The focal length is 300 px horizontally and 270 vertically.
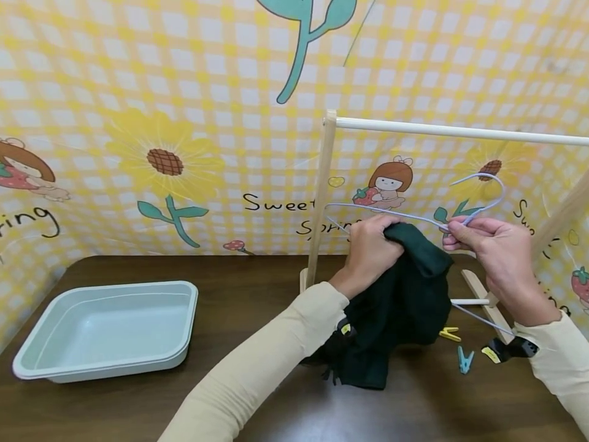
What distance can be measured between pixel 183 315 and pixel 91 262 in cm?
37.3

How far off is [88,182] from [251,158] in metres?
0.29

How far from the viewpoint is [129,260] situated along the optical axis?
0.79 meters

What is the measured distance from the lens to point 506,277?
310 mm

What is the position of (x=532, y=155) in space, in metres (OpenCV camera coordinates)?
(0.500, -0.153, 0.562)

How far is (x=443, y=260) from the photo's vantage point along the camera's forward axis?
0.41 metres

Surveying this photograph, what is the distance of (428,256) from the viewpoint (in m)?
0.39

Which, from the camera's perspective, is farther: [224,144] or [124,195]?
[124,195]

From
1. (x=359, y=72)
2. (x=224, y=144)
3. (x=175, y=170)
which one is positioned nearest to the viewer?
(x=359, y=72)

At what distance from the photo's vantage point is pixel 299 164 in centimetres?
52.5

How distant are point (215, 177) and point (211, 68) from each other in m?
0.20

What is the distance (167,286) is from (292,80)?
17.77 inches

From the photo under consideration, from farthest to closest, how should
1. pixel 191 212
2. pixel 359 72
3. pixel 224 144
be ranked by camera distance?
pixel 191 212 > pixel 224 144 > pixel 359 72

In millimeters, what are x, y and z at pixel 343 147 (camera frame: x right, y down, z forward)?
(85, -142, 512)

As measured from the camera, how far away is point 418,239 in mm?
413

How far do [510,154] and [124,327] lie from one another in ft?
2.68

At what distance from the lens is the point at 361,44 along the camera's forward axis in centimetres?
39.2

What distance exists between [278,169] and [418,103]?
10.49 inches

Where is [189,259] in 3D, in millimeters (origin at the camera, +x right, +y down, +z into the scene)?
(-253, 106, 787)

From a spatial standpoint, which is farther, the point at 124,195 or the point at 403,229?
the point at 124,195

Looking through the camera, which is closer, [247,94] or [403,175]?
[247,94]

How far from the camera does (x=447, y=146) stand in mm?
528

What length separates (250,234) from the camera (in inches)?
26.89
